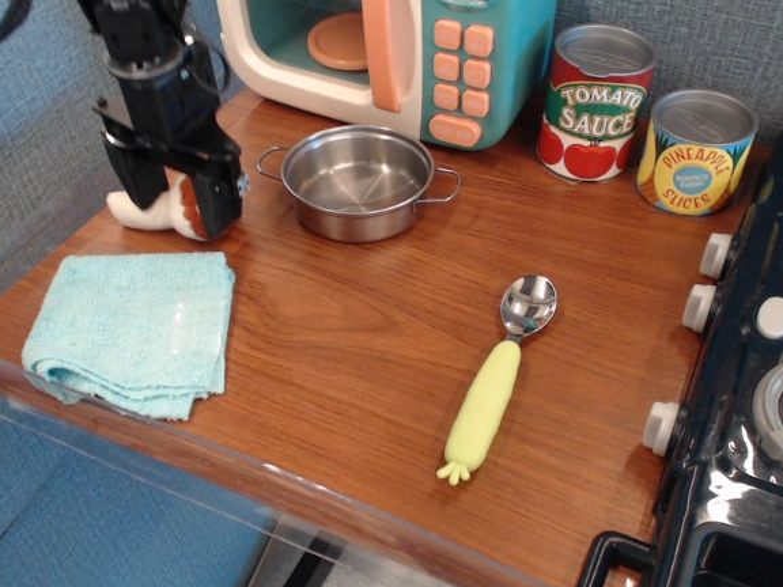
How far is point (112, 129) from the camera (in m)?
0.493
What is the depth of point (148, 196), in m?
0.526
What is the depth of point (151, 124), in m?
0.461
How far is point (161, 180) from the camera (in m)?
0.531
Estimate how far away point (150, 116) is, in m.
0.456
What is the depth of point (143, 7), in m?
0.409
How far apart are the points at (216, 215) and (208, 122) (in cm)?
5.3
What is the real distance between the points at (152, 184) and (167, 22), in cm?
12.5
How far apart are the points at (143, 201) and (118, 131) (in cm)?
5.0
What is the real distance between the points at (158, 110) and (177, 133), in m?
0.020
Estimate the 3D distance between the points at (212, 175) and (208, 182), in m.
0.005
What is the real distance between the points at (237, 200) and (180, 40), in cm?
9.8
